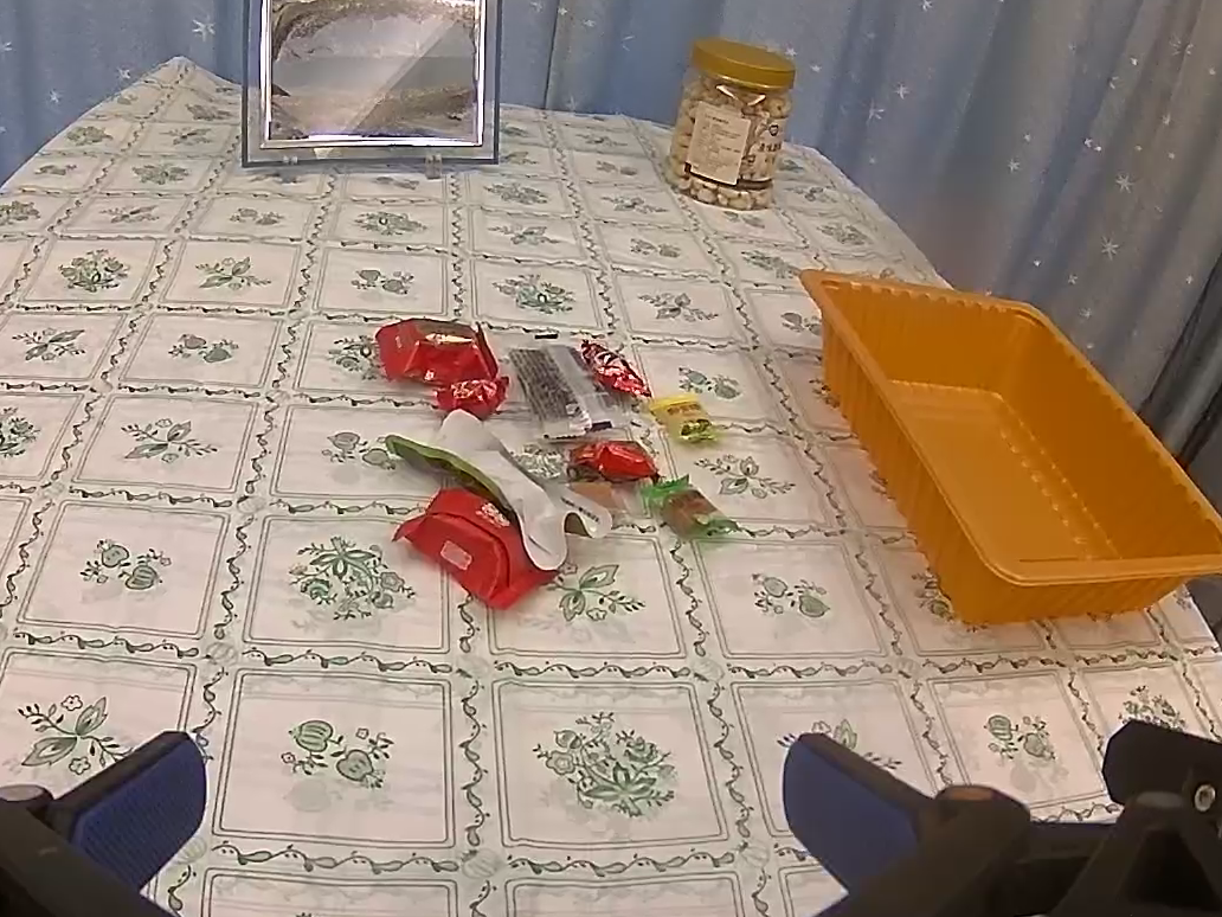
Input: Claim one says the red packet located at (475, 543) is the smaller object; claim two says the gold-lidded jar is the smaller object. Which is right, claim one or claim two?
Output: claim one
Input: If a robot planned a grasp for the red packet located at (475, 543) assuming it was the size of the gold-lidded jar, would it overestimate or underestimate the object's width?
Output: overestimate
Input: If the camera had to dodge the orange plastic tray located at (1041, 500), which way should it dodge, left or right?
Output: left
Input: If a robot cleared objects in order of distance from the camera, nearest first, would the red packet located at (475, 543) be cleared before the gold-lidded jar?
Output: yes
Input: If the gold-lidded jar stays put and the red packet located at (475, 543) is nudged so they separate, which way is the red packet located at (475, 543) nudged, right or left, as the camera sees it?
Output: left
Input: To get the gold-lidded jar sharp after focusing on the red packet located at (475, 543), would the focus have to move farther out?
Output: yes
